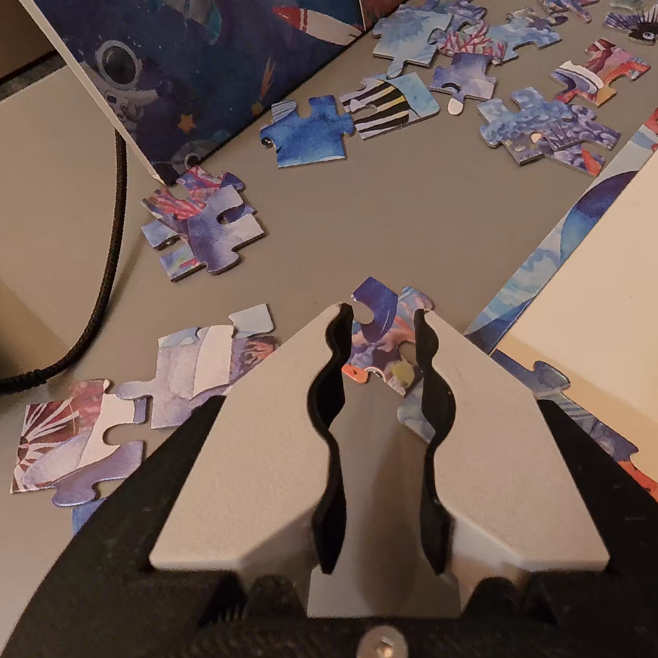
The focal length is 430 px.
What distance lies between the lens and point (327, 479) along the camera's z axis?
7.6cm

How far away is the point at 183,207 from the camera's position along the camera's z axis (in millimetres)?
224

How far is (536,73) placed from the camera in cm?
23.9

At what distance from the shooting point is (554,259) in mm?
183

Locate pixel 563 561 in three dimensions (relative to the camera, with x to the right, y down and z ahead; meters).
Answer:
(0.035, 0.035, 0.057)

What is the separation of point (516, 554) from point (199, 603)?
0.045m

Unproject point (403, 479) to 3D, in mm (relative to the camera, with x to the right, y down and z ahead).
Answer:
(28, 56, 153)

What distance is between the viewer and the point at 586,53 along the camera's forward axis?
0.240 metres

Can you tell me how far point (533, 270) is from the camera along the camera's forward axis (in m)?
0.182

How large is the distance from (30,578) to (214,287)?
4.87 inches

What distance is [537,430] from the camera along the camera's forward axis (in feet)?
0.265

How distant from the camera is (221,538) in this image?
0.222ft

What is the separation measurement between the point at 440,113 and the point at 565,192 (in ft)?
0.263

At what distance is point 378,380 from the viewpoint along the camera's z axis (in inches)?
6.75

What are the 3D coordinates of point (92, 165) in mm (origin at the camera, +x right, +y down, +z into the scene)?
(-115, -80, 246)
